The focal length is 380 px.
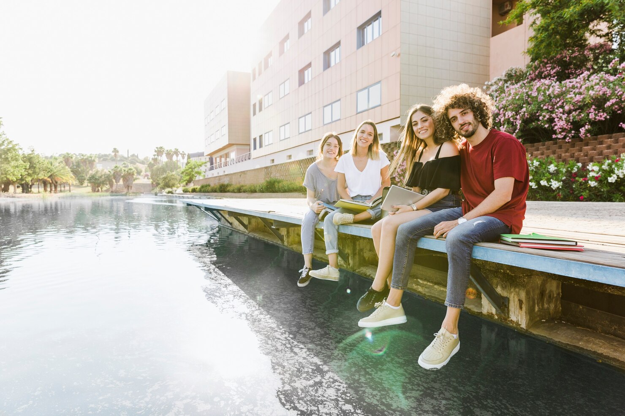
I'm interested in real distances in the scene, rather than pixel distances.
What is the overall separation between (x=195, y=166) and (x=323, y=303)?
51.8m

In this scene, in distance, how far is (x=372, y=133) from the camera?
446cm

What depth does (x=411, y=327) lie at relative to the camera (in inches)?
131

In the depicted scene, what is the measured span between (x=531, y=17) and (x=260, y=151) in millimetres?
22803

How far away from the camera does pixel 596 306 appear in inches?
116

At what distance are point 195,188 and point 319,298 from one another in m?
44.4

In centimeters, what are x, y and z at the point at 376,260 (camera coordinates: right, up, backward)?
(92, -76, -559)

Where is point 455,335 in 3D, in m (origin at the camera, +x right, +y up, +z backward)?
(1.00, -0.89, -2.68)

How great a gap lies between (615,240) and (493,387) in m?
1.64

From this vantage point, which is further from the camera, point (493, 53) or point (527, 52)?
point (493, 53)

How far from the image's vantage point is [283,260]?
6.58 metres

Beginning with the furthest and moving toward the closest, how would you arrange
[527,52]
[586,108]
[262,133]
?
[262,133], [527,52], [586,108]

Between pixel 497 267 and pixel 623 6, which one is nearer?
pixel 497 267

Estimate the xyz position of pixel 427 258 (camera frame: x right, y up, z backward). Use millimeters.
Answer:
(1390, -610, -4645)

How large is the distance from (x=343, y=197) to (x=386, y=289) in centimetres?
145

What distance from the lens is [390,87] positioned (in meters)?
17.4

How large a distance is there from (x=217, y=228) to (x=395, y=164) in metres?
9.05

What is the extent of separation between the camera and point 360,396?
2.21 meters

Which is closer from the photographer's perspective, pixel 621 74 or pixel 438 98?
pixel 438 98

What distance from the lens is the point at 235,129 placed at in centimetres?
4412

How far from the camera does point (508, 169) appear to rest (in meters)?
2.66

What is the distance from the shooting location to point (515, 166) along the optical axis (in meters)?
2.65

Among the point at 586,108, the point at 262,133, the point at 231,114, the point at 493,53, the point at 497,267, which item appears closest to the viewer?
the point at 497,267
